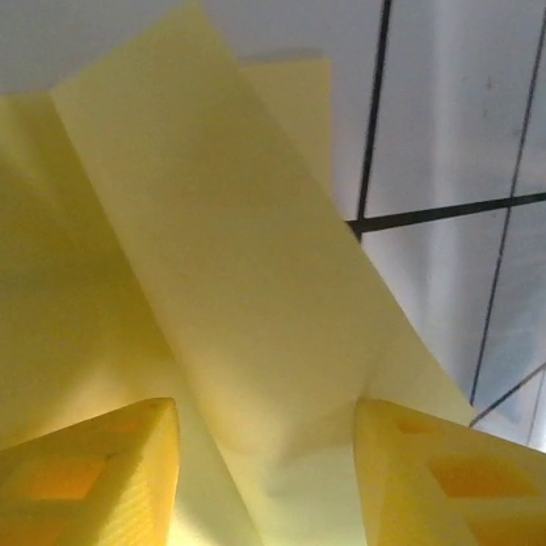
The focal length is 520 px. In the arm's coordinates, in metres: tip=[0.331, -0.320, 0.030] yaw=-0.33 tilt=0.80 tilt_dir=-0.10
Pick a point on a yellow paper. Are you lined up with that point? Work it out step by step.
Yellow paper: pixel (277, 315)
Going straight down, the gripper lands at: (263, 423)
Offset right in the image ≈ 0.004 m
Offset up in the image ≈ 0.020 m
Image right, in the arm's axes = (cos(yaw), sin(yaw)) = (cos(-0.33), sin(-0.33)) = (0.946, -0.324)
Image up, in the arm's axes = (-sin(yaw), cos(yaw)) = (0.324, 0.946)
Move = offset right × image right + offset up × image up = 0.004 × (0.946, -0.324) + 0.020 × (0.324, 0.946) = (0.010, 0.018) m
New position = tip + move = (0.331, -0.320) + (0.010, 0.018) = (0.341, -0.302) m
Length of the move = √(0.010² + 0.018²) = 0.021 m
Lined up (within 0.02 m)? 0.021 ≥ 0.02, so no
